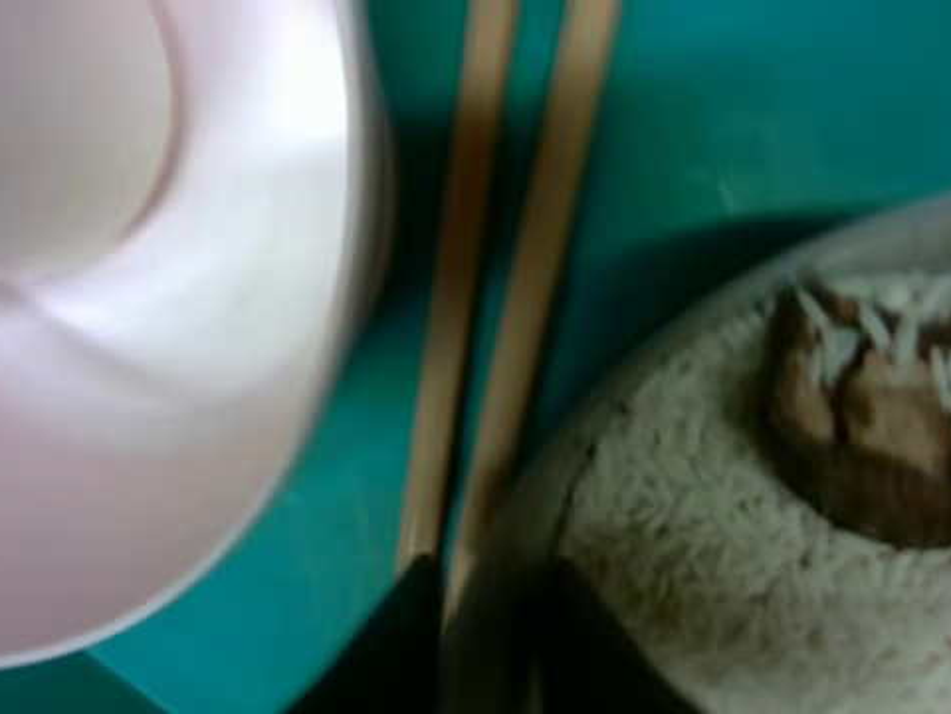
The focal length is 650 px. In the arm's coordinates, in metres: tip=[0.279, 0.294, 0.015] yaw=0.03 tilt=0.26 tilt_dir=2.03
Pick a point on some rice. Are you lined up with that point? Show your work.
Rice: pixel (793, 617)
Spot straight below the gripper: (498, 548)
Offset right in the image ≈ 0.045 m
Offset up in the image ≈ -0.003 m
Image right, in the arm's axes = (cos(yaw), sin(yaw)) = (cos(0.03), sin(0.03)) = (1.000, 0.030)
Image up, in the arm's axes = (-sin(yaw), cos(yaw)) = (-0.030, 1.000)
Move = offset right × image right + offset up × image up = 0.045 × (1.000, 0.030) + (-0.003) × (-0.030, 1.000) = (0.045, -0.002) m
Goal = tip + move = (0.279, 0.294) + (0.045, -0.002) = (0.324, 0.292) m
Distance to move = √(0.045² + (-0.002)²) = 0.045 m
Lined up (within 0.02 m)? 0.045 ≥ 0.02, so no
